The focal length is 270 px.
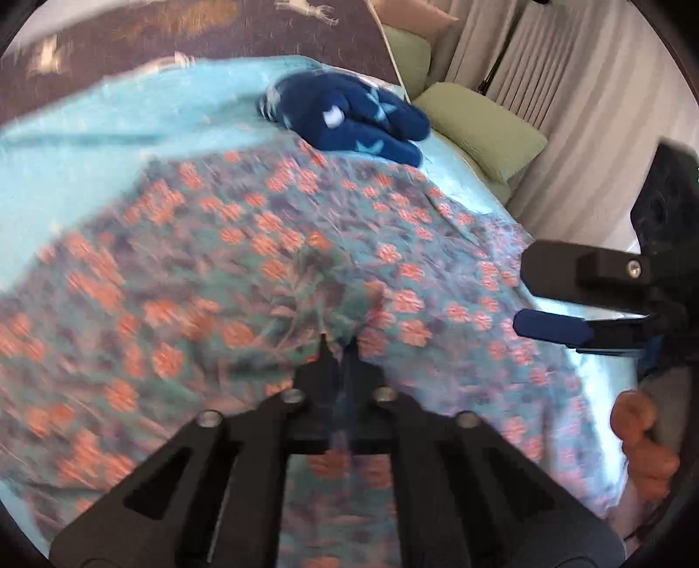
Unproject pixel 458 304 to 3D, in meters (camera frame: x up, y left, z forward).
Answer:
(-0.021, -0.089, 0.184)

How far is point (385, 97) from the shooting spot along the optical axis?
0.915ft

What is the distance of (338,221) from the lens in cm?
21.1

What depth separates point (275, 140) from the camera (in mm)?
263

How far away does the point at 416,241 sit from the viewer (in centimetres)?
21.8

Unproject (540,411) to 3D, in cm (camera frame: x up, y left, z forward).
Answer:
(-9.5, -14.3, 13.1)

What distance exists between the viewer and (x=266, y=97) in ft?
1.306

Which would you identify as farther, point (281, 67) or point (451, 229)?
point (281, 67)

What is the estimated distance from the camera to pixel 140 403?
96mm

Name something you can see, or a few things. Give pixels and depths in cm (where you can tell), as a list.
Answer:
- floral garment [271, 261]: 17.2 cm
- light blue bedspread [87, 131]

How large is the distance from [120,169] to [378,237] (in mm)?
291

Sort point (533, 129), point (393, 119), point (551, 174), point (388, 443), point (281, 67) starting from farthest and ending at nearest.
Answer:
1. point (551, 174)
2. point (533, 129)
3. point (281, 67)
4. point (393, 119)
5. point (388, 443)

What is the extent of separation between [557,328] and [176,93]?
710mm

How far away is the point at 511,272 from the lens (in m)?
0.228

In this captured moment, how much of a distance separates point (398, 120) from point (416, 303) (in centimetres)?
25.2

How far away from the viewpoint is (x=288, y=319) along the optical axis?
14.6 centimetres

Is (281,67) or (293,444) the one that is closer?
(293,444)

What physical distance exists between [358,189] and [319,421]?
21.8cm
